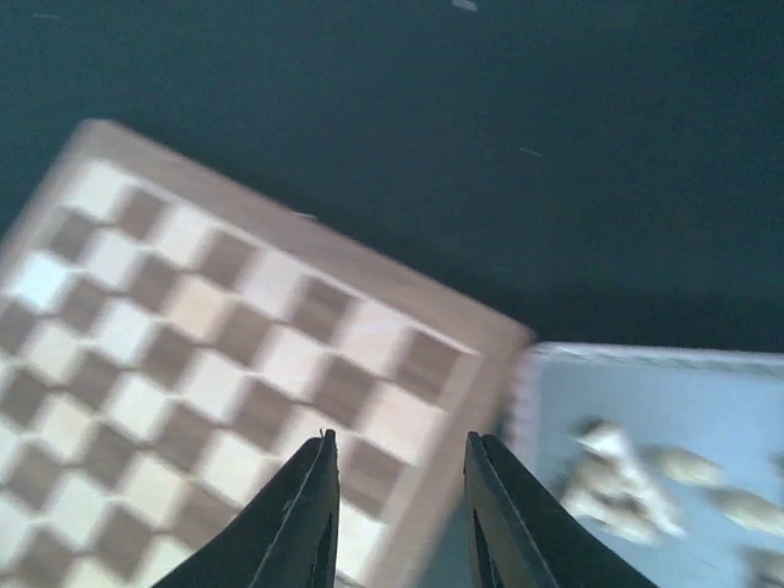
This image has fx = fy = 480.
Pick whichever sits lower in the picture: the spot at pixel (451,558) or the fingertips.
The spot at pixel (451,558)
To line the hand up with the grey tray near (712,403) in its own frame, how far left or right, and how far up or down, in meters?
Right: 0.157 m and down: 0.080 m
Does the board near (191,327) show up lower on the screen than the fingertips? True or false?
False
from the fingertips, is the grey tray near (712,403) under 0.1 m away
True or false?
False
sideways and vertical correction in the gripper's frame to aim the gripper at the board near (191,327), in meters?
Left: 0.109 m and down: 0.055 m
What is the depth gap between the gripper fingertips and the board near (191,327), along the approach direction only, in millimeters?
148 mm
